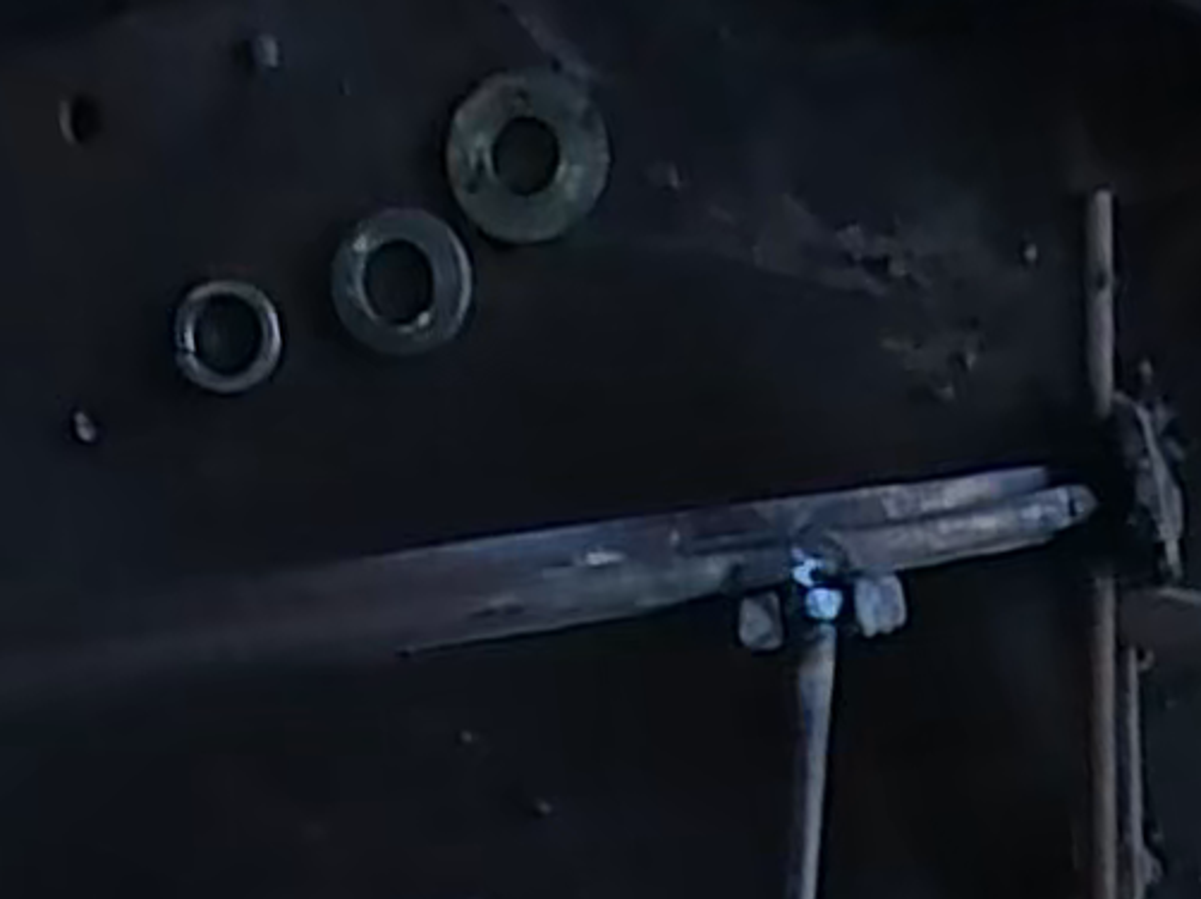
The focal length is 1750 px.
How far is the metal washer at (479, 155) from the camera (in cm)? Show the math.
Edge pixels: (527, 68), (527, 244)
True size ≈ 2.8 cm
Size in pixels = 244 - 68 = 176 px
Depth = focal length * true size / size in pixels = 1750 * 2.8 / 176 = 27.8 cm
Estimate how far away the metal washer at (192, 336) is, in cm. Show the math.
Edge pixels: (228, 279), (228, 395)
True size ≈ 2.0 cm
Size in pixels = 395 - 279 = 116 px
Depth = focal length * true size / size in pixels = 1750 * 2.0 / 116 = 30.2 cm
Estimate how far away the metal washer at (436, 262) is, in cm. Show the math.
Edge pixels: (401, 207), (401, 355)
True size ≈ 2.4 cm
Size in pixels = 355 - 207 = 148 px
Depth = focal length * true size / size in pixels = 1750 * 2.4 / 148 = 28.4 cm
